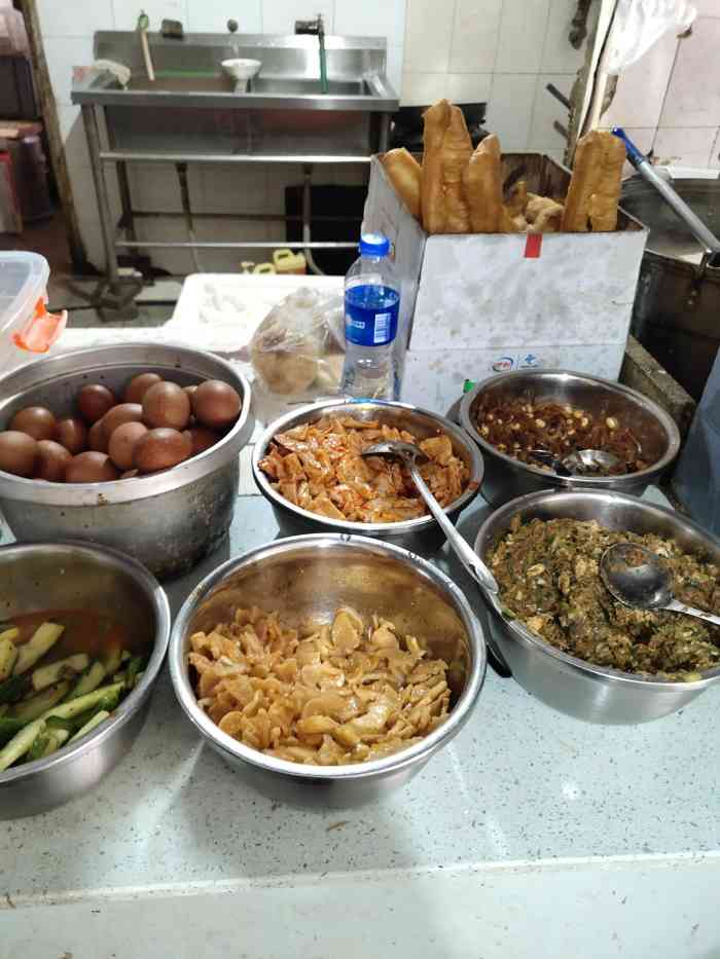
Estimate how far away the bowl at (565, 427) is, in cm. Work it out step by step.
Edges: (472, 439), (675, 422)
True span across the view ≈ 21.7 cm
Span in pixels = √((675 - 472)² + (439 - 422)²) = 204 px
Focal length ≈ 830 px
Depth = focal length × true span / span in pixels = 830 × 21.7 / 204 = 88.3 cm
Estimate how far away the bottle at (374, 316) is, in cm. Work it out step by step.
Edges: (373, 233), (370, 399)
True span across the view ≈ 19.6 cm
Span in pixels = √((373 - 370)² + (399 - 233)²) = 166 px
Depth = focal length × true span / span in pixels = 830 × 19.6 / 166 = 98.0 cm
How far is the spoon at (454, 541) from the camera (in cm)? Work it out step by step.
Edges: (370, 445), (510, 674)
True span across the view ≈ 23.8 cm
Span in pixels = √((510 - 370)² + (674 - 445)²) = 268 px
Depth = focal length × true span / span in pixels = 830 × 23.8 / 268 = 73.7 cm
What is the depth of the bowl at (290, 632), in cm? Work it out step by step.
Edges: (168, 670), (486, 670)
True span across the view ≈ 24.1 cm
Span in pixels = 486 - 168 = 318 px
Depth = focal length × true span / span in pixels = 830 × 24.1 / 318 = 62.9 cm
